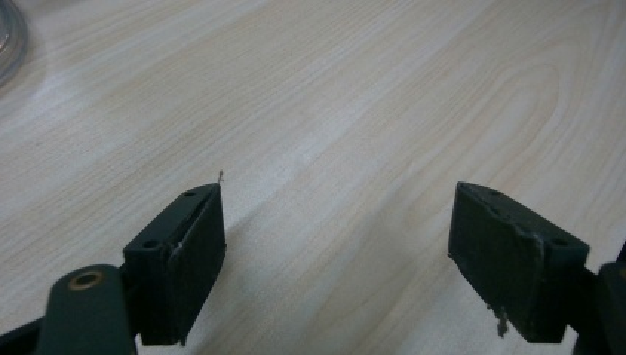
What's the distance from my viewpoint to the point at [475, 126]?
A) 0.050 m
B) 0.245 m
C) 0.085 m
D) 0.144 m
D
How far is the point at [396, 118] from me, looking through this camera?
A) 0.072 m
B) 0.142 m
B
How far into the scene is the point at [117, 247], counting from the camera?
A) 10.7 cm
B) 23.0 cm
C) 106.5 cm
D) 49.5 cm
A
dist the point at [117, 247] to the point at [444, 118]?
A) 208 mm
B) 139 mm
B
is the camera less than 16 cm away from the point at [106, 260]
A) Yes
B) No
A
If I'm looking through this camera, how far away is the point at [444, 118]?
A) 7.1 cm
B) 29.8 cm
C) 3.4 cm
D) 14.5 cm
D
